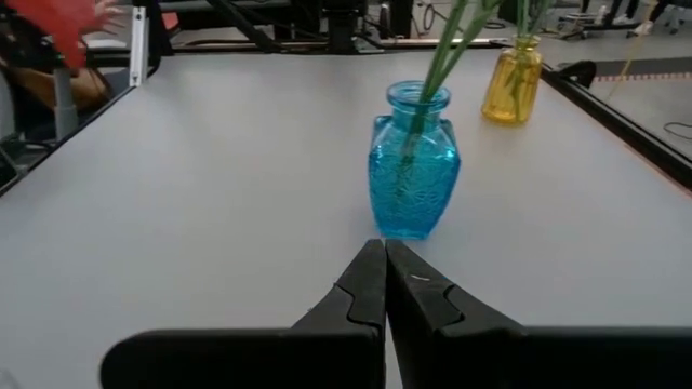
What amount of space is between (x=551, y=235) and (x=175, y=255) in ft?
1.104

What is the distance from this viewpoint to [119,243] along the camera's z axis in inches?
12.34

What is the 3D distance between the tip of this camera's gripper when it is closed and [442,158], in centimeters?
16.6

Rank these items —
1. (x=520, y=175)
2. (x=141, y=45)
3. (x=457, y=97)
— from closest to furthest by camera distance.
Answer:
(x=520, y=175)
(x=457, y=97)
(x=141, y=45)

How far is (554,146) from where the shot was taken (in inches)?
17.64

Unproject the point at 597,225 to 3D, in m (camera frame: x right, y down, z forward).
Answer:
(0.232, 0.026, 0.332)

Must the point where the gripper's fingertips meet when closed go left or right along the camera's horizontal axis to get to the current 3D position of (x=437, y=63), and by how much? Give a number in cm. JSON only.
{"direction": "right", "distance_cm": 4.6}

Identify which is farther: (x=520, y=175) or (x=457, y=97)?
(x=457, y=97)

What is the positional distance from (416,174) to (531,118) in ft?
1.111

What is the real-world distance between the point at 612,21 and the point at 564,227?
6.417 meters

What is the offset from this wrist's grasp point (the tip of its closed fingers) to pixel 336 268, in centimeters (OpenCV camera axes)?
(-2.3, 4.0, 18.3)

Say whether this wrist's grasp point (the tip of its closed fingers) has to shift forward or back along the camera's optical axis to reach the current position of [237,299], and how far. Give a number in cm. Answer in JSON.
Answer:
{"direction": "forward", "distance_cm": 15.9}

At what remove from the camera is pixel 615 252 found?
12.06 inches

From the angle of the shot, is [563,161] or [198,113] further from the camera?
[198,113]

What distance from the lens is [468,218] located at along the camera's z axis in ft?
1.117

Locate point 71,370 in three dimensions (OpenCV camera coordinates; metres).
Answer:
(-0.181, 0.111, 0.226)

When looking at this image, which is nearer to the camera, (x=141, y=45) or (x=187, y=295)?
(x=187, y=295)

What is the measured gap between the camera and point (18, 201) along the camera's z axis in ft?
1.173

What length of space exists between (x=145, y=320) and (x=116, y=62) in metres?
0.688

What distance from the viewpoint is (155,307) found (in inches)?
10.30

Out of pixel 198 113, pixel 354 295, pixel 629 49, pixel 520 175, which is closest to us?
pixel 354 295

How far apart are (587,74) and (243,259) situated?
66.1 cm

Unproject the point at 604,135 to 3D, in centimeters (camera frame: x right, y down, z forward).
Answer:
(33.8, -8.3, 46.9)

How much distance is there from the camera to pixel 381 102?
55.1cm

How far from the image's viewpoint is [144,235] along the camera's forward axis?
32.2 cm

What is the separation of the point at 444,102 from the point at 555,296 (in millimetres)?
171

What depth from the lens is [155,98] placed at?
22.06 inches
